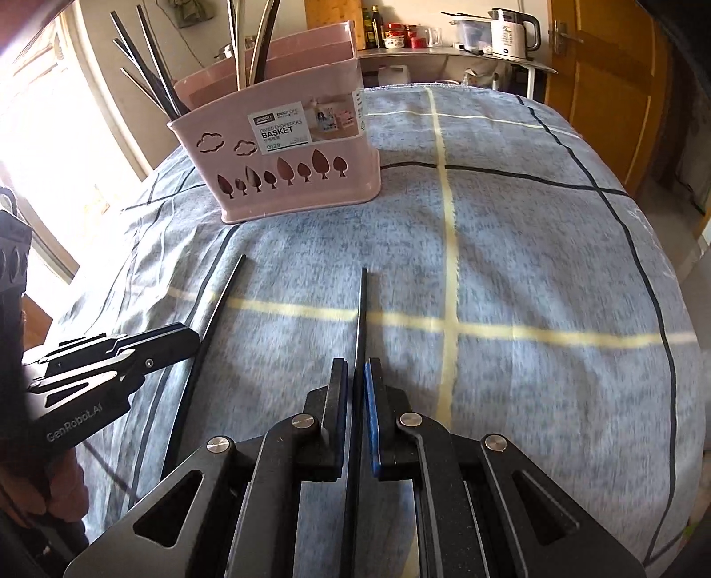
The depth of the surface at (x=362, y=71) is 1.055 metres.
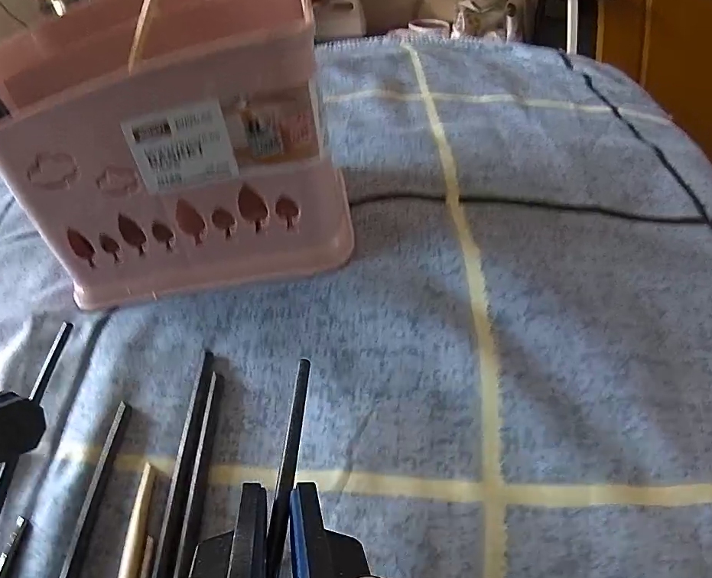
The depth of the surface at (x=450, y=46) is 0.437 metres.
